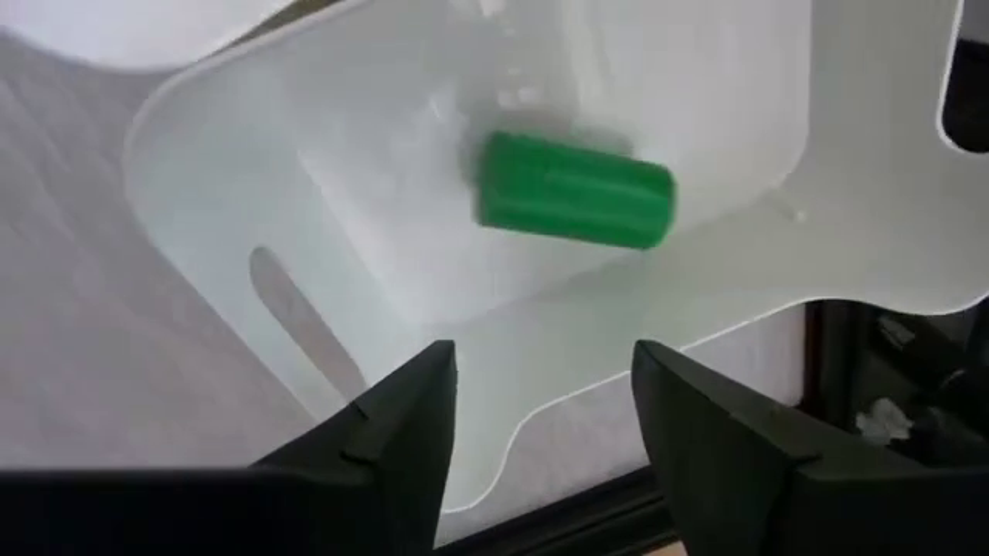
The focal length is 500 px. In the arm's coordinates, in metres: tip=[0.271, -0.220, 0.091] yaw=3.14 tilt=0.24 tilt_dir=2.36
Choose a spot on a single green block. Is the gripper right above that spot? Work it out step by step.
Single green block: at (575, 189)
Going straight down, the gripper lands at: (488, 225)
Error right in the picture ≈ 0.028 m
Error up in the picture ≈ 0.013 m
Picture right, in the arm's axes = (cos(yaw), sin(yaw)) = (cos(3.14), sin(3.14)) = (-1.000, 0.002)
Picture up, in the arm's axes = (-sin(yaw), cos(yaw)) = (-0.002, -1.000)
Move = error right · picture right + error up · picture up = 0.028 · (-1.000, 0.002) + 0.013 · (-0.002, -1.000) = (-0.028, -0.013) m
New position = tip + move = (0.271, -0.220) + (-0.028, -0.013) = (0.243, -0.233) m
Length of the move = √((-0.028)² + (-0.013)²) = 0.031 m
Lined up (within 0.02 m)? 0.031 ≥ 0.02, so no
